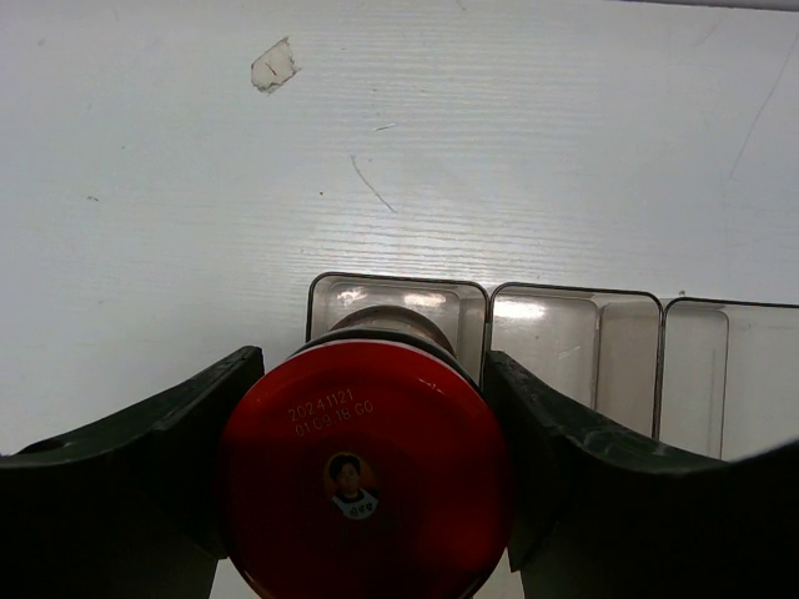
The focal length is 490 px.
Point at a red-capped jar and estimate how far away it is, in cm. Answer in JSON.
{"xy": [365, 467], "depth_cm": 9.9}
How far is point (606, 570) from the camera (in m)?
0.069
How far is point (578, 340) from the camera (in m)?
0.276
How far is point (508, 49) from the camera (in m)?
0.275
